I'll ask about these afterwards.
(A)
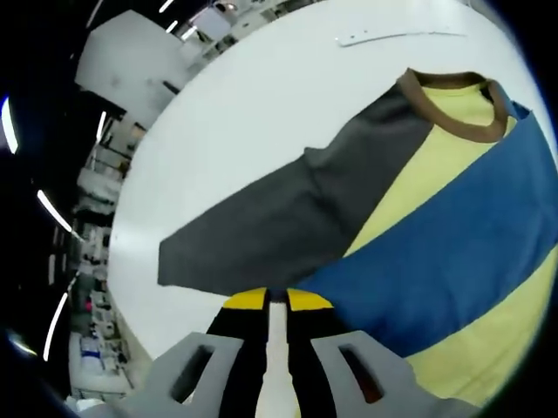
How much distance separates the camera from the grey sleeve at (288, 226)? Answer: roughly 161 mm
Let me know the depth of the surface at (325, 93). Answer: roughly 191 mm
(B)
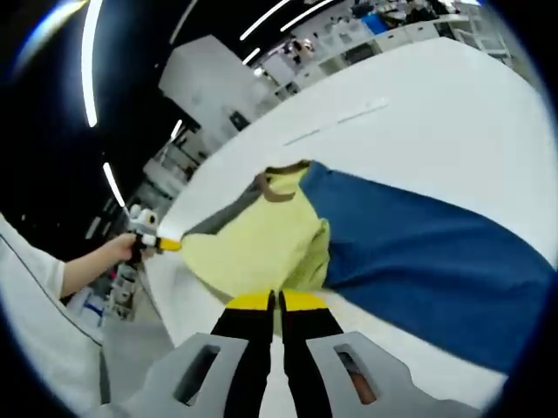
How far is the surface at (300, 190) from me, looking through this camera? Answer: roughly 278 mm
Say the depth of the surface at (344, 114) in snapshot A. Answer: roughly 168 mm
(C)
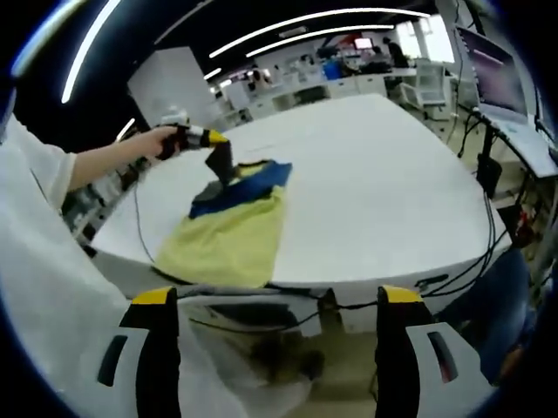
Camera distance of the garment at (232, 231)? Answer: roughly 422 mm
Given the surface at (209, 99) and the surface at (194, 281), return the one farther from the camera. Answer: the surface at (209, 99)
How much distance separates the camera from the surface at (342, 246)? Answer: roughly 293 mm
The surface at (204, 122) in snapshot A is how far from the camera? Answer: roughly 369 mm
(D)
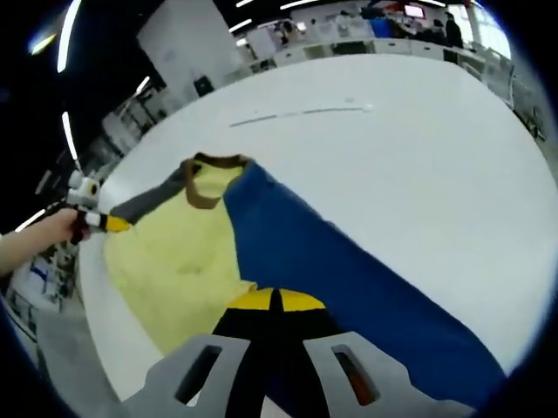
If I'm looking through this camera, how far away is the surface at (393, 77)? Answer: roughly 286 mm
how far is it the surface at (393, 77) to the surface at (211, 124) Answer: roughly 487 mm
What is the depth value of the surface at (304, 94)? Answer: roughly 347 mm
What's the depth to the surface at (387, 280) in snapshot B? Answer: roughly 128 mm
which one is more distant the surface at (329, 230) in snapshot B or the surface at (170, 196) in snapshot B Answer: the surface at (170, 196) in snapshot B
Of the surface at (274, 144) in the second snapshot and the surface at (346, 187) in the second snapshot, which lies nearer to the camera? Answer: the surface at (346, 187) in the second snapshot
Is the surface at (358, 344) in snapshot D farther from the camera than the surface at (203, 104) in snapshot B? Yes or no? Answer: no
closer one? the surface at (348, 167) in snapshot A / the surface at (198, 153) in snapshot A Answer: the surface at (348, 167) in snapshot A
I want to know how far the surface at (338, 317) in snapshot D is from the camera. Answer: roughly 98 mm
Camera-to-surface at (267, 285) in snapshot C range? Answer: roughly 301 mm
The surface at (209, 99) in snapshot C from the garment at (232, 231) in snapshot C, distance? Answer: roughly 3603 mm
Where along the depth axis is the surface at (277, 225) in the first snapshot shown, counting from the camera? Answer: roughly 169 mm
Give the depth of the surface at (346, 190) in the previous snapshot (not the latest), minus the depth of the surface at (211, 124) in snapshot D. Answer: -64 mm
